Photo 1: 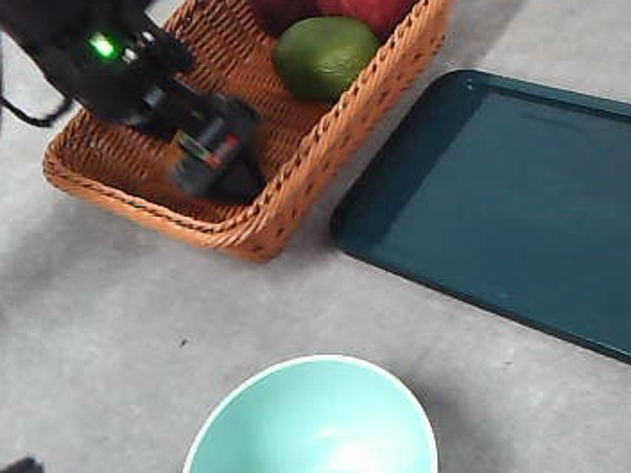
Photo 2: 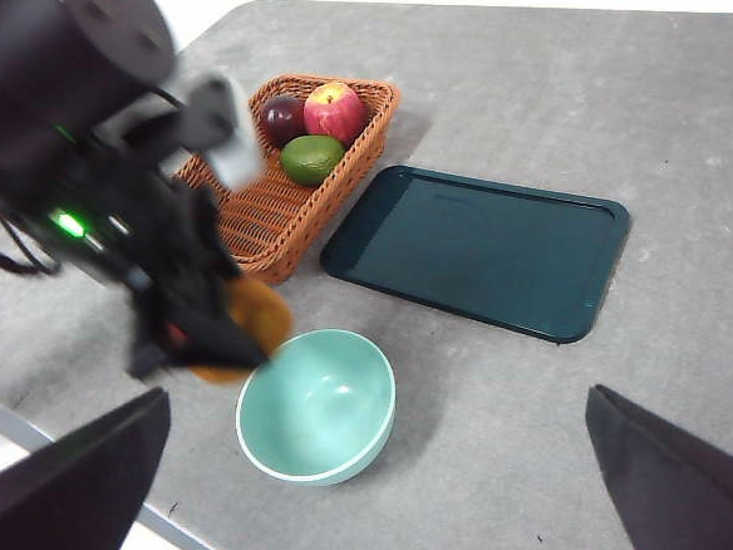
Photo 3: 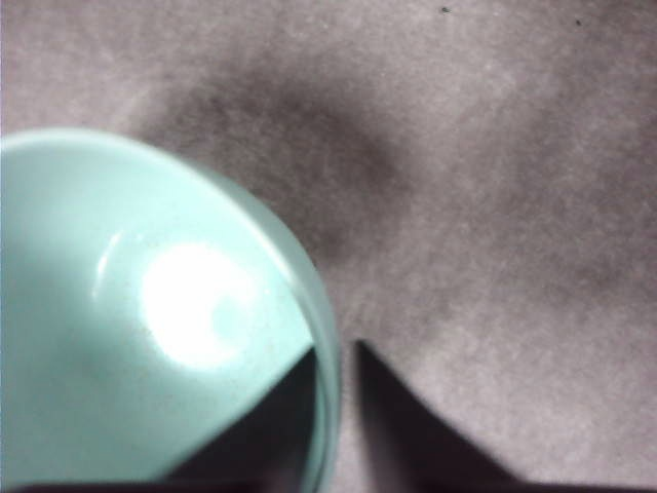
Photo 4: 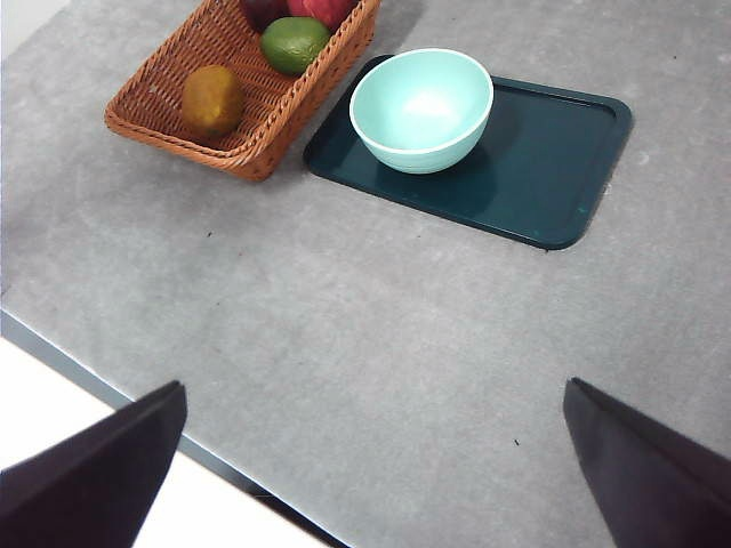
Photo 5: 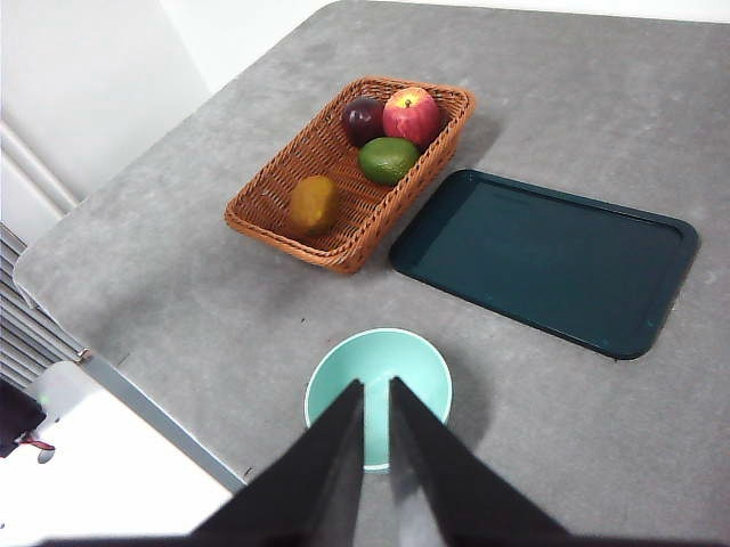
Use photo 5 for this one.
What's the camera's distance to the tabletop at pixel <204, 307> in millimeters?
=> 592
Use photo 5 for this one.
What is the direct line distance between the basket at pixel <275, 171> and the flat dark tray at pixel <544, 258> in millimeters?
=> 330
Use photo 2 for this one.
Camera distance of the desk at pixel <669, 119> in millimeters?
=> 588
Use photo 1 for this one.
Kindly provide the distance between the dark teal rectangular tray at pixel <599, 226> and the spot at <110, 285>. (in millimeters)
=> 313
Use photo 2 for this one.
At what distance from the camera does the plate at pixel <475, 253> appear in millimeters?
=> 532
